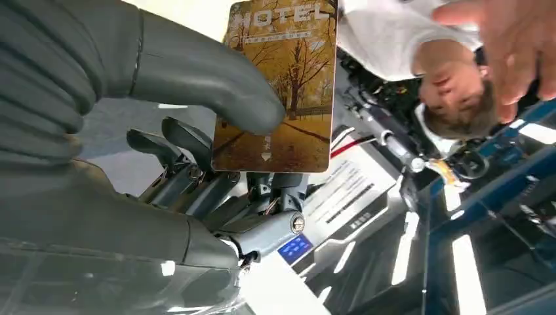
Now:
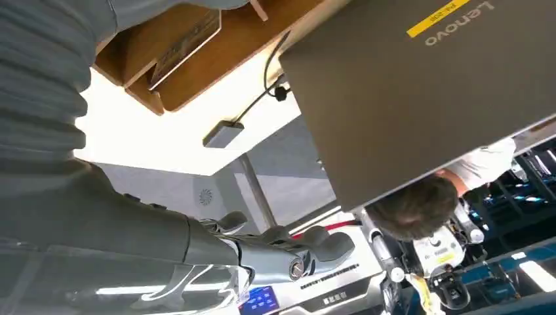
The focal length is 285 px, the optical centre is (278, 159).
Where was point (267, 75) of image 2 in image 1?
out of view
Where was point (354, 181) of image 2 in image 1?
out of view
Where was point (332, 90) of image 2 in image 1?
out of view
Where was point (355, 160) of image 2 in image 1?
out of view
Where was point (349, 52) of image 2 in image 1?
out of view
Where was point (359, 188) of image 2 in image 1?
out of view
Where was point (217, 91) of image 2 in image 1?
out of view
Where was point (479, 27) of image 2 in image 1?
out of view
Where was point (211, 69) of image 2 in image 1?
out of view
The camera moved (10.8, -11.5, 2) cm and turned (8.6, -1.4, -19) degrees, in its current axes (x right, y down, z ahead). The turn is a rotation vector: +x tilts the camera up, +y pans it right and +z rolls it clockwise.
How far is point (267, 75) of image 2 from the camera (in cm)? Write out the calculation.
Same point in image 1: out of view, so can't triangulate
Estimated depth ≈ 43.2 cm
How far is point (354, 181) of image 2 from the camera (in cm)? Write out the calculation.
Same point in image 1: out of view, so can't triangulate
Estimated depth ≈ 27.5 cm
